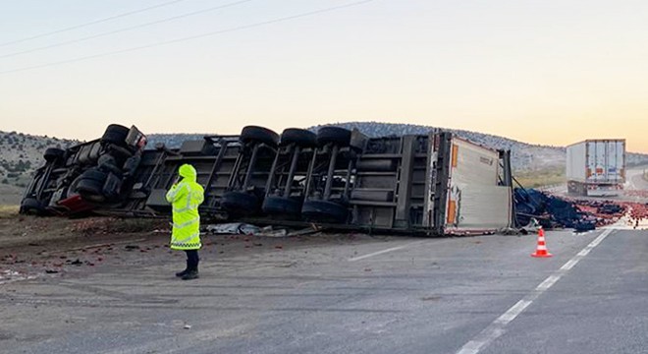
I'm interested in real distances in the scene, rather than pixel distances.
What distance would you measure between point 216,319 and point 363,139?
9802 millimetres

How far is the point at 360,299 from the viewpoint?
7383 mm

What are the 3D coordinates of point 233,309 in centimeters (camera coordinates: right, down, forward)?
(-96, 139, 703)

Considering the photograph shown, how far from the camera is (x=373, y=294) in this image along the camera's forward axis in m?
7.68

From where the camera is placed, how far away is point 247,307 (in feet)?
23.3

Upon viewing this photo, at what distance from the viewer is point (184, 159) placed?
18.2 m

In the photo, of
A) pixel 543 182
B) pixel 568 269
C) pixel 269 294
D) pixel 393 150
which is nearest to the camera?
pixel 269 294

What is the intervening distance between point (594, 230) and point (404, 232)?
6.40 meters

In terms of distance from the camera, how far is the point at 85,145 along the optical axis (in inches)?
794

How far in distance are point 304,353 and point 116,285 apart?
4.39 metres

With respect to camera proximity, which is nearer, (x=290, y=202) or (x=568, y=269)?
(x=568, y=269)

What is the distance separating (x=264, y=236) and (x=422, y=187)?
379 centimetres

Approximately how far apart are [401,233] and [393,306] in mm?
8079

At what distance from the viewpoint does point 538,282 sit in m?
8.31

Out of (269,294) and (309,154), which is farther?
(309,154)

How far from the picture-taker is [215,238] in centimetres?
1509

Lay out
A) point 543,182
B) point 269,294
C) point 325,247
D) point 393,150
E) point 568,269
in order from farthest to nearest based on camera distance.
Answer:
point 543,182 → point 393,150 → point 325,247 → point 568,269 → point 269,294

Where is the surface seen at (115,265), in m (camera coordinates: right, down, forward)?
(-3.39, 1.44, 10.84)

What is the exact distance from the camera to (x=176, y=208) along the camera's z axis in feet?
29.9

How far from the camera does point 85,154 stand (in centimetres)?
1939

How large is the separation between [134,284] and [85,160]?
1151cm

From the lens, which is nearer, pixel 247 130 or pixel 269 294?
pixel 269 294

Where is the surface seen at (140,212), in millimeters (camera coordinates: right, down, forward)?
(-4905, 960, 17891)
